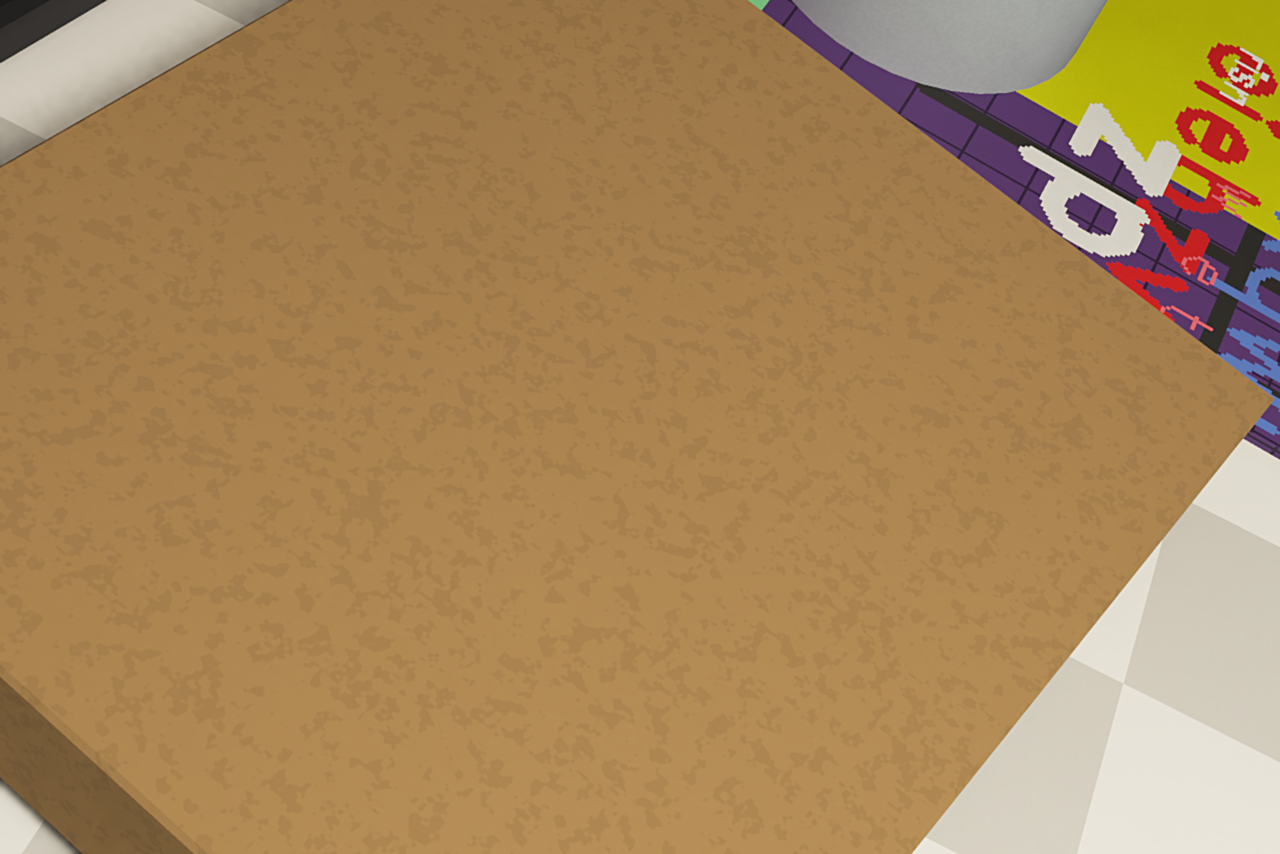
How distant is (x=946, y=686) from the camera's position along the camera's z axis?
0.305 m

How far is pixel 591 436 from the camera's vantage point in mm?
313

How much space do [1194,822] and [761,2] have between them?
175 mm

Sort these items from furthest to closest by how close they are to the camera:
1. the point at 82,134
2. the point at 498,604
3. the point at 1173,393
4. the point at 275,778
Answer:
1. the point at 1173,393
2. the point at 82,134
3. the point at 498,604
4. the point at 275,778

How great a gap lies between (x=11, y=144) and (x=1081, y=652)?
18.7cm

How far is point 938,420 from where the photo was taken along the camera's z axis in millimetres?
335

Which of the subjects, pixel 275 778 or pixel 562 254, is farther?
pixel 562 254

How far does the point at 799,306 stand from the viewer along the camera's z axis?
34.1 centimetres

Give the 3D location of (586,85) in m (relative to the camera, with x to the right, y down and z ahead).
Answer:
(-0.009, -0.055, 0.357)

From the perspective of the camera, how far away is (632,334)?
1.074ft

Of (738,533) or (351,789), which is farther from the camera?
(738,533)

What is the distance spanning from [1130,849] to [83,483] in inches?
6.36

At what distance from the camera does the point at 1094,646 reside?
35.2 centimetres

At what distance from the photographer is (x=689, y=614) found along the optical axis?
30.0cm

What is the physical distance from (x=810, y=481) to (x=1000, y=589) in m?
0.031

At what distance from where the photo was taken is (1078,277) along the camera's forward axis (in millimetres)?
364

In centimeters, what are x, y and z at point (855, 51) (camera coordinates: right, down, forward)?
(4.1, -7.1, 42.0)

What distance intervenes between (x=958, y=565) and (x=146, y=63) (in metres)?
0.159

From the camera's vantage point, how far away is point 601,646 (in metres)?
0.292

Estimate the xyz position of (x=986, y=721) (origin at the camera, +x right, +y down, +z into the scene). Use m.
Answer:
(0.047, 0.040, 0.303)

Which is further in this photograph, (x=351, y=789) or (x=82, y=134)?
(x=82, y=134)

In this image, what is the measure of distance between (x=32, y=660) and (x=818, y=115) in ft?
0.545

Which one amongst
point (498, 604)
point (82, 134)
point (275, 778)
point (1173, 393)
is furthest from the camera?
point (1173, 393)
